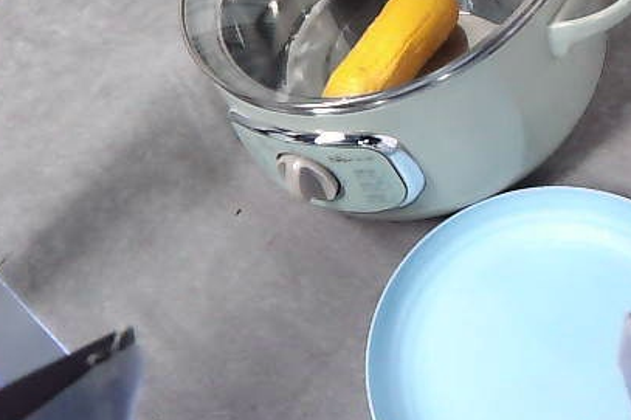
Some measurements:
In this image, how far are the gripper's fingertips from the yellow-orange corn? Answer in cm. No need to be exact.

33 cm

In this image, how far are the gripper's fingertips from the plate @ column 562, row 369? Answer in cm. No need to be exact.

27 cm

